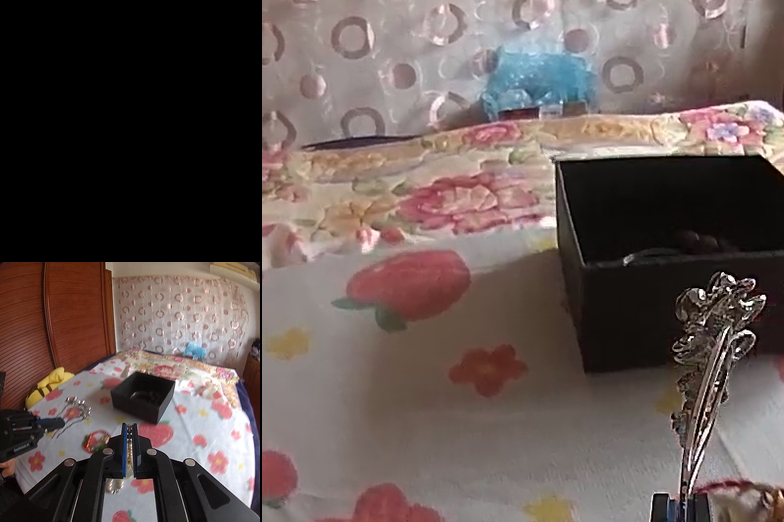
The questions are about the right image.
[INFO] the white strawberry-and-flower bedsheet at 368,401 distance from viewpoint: 26.9cm
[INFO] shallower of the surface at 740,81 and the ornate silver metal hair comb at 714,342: the ornate silver metal hair comb at 714,342
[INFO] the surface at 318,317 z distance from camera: 33.6cm
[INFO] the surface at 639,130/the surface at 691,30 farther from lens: the surface at 691,30
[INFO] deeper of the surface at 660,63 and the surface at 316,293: the surface at 660,63
